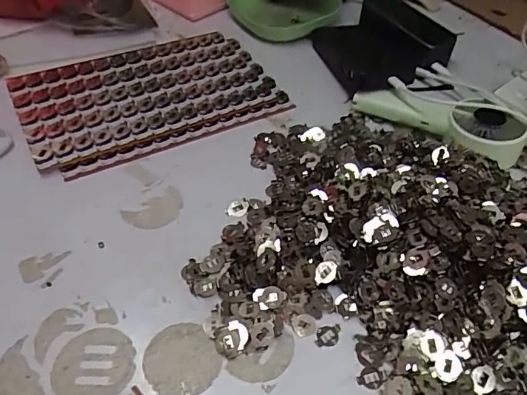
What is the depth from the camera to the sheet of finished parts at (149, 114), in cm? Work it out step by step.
Edges: (23, 136), (263, 68)
Real span across the line of sight ≈ 27.5 cm
Apparent span = √((263 − 23)² + (136 − 68)²) = 249 px
Focal length ≈ 470 px
Depth = focal length × real span / apparent span = 470 × 27.5 / 249 = 51.9 cm
